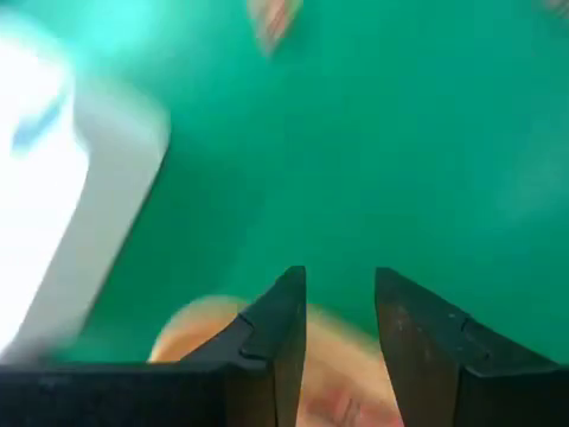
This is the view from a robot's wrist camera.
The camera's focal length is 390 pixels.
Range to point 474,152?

It's roughly 0.191 meters from the lens.

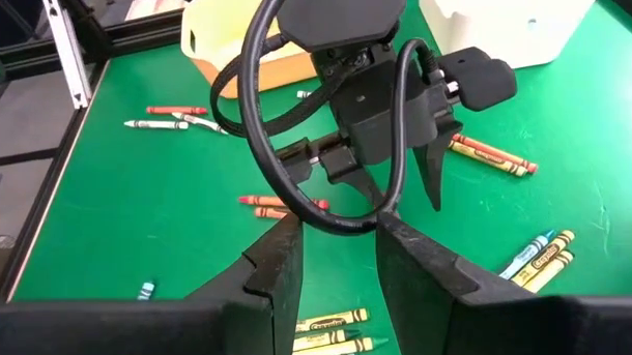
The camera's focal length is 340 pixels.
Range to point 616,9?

It's roughly 0.409 meters from the lens.

